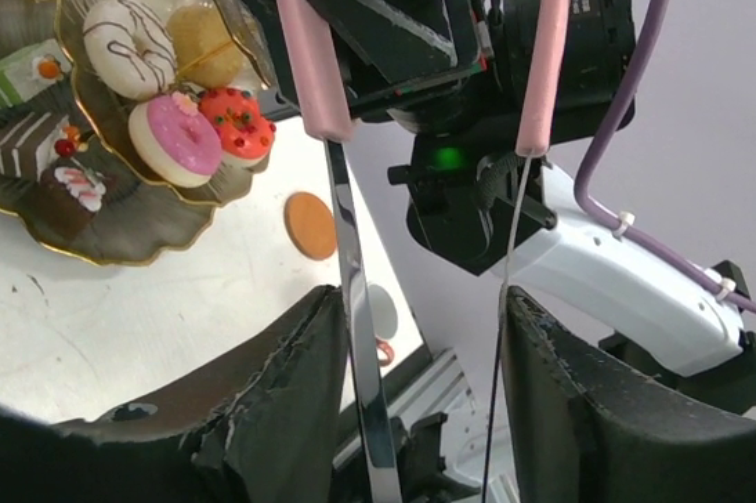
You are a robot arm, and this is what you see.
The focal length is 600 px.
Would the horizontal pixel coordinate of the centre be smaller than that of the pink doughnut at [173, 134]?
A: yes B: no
B
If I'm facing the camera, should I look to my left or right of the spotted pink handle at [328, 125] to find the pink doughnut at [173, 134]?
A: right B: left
A
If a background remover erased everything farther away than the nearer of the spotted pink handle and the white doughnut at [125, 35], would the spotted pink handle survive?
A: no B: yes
B
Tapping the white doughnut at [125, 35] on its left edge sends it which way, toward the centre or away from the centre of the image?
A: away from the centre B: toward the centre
B
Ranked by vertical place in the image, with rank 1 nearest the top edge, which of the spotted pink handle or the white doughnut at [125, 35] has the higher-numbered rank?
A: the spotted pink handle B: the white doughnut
A
